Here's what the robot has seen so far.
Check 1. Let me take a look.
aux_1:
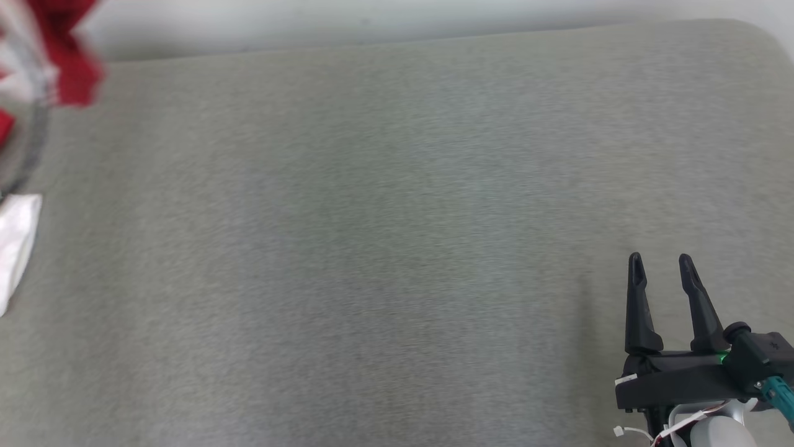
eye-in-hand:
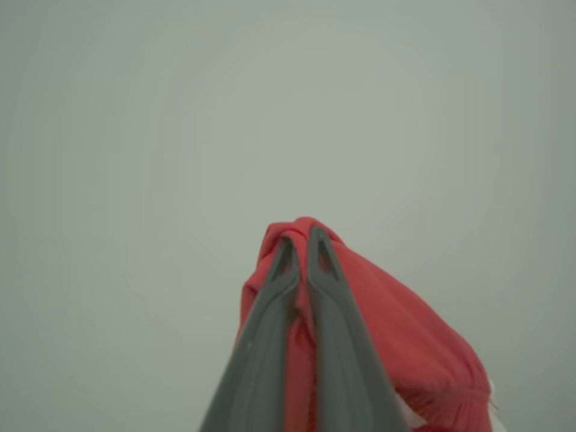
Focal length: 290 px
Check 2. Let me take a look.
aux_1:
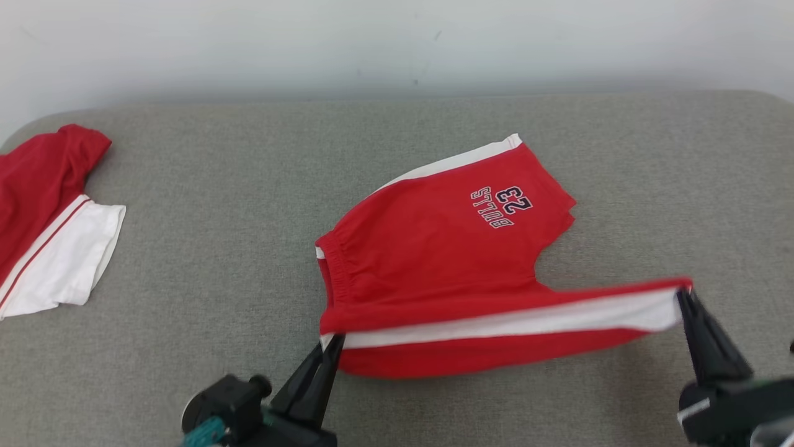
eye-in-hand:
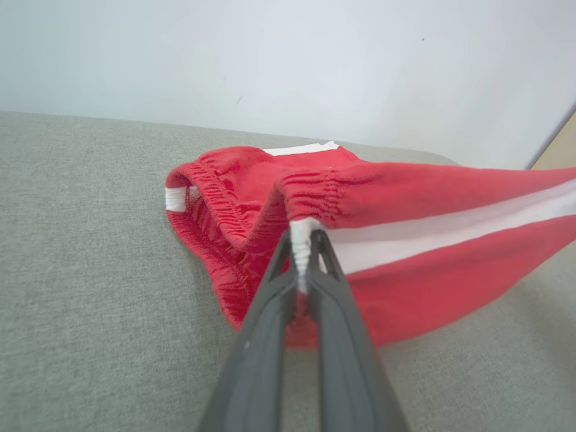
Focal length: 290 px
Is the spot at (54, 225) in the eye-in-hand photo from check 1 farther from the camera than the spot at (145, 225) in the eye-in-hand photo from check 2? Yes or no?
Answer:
Yes
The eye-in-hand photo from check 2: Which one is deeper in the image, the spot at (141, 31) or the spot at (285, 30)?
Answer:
The spot at (285, 30)
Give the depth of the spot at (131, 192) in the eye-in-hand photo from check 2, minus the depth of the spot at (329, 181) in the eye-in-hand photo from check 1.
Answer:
-232 mm
